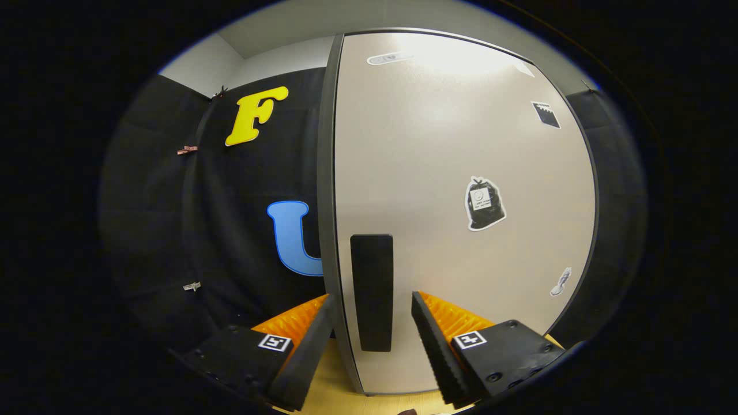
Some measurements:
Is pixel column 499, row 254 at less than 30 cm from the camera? Yep
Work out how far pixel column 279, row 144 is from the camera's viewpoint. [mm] 583 mm or so.
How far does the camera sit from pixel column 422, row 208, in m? That's 0.148 m.
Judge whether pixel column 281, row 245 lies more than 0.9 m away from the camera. Nope
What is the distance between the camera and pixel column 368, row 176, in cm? Approximately 14.8 cm.
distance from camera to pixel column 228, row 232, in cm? Depth: 55.9 cm.
